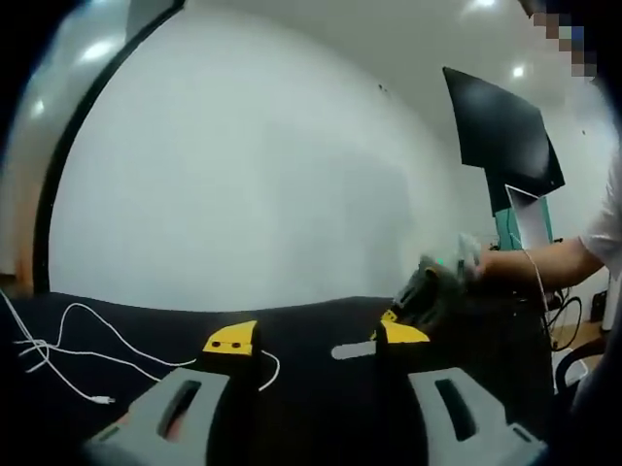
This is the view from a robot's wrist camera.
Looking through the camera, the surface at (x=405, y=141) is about 136.3cm away.
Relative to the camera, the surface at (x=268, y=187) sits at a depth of 68.8cm.
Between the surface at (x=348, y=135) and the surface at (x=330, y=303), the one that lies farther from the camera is the surface at (x=348, y=135).
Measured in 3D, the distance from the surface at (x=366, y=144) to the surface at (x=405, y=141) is 55.1cm.
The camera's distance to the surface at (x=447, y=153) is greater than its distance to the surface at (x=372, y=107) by 84.3cm.
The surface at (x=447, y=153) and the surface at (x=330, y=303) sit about 241.9cm from each other.
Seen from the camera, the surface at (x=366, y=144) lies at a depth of 105.9cm.
